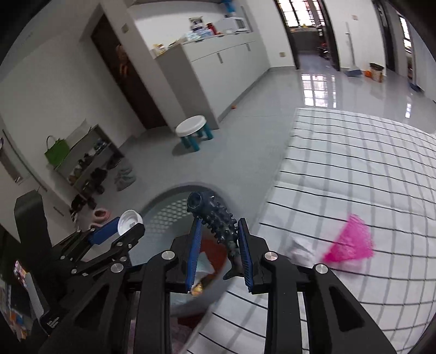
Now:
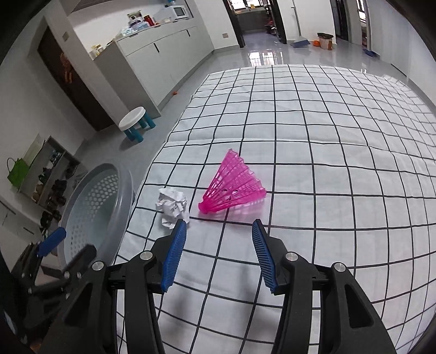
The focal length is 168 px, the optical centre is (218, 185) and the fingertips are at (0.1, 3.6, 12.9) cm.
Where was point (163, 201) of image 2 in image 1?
[297, 250]
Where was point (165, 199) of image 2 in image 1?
[299, 249]
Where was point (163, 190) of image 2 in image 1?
[299, 240]
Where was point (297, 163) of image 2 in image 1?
[386, 228]
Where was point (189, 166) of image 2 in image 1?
[308, 215]
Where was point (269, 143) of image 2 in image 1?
[369, 207]
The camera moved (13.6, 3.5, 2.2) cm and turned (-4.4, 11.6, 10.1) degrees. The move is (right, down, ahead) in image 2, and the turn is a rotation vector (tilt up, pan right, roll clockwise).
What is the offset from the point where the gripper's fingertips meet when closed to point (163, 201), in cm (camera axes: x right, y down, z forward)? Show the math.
Same point in image 1: (297, 250)
Lens distortion: too large to triangulate
Estimated depth ~ 18.2 cm
Right of the camera ~ -6.3 cm
Down from the camera ~ 1.7 cm
From the fingertips = (right, down, depth) - fingertips = (-6.3, 1.7, 18.2) - (0.1, 3.6, 12.9) = (-6.4, -1.9, 5.3) cm
Between the fingers? no
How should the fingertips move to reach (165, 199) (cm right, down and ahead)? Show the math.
Same point in image 1: (299, 249)
Lens distortion: too large to triangulate
Estimated depth ~ 18.5 cm
Right of the camera ~ -6.1 cm
Down from the camera ~ 1.6 cm
From the fingertips = (right, down, depth) - fingertips = (-6.1, 1.6, 18.5) - (0.1, 3.6, 12.9) = (-6.2, -2.0, 5.6) cm
Between the fingers? no
